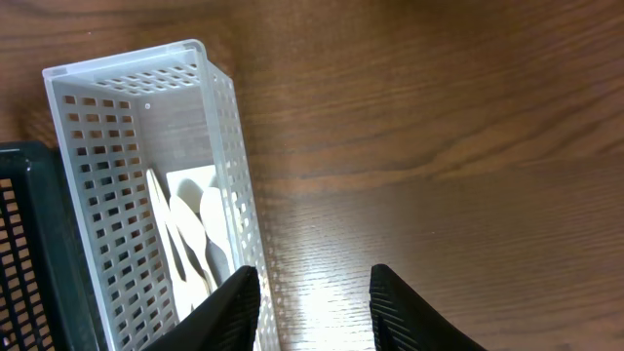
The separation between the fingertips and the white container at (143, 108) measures 0.290 metres.
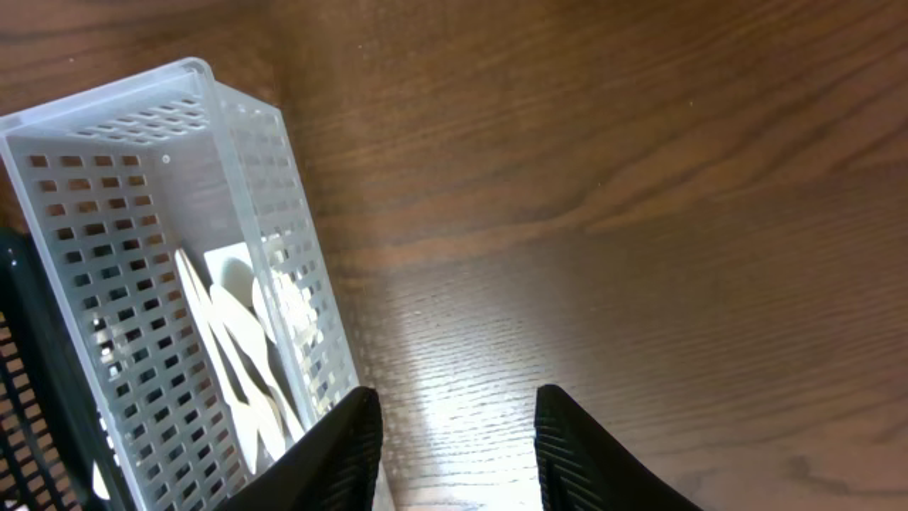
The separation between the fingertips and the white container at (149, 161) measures 0.316 metres.
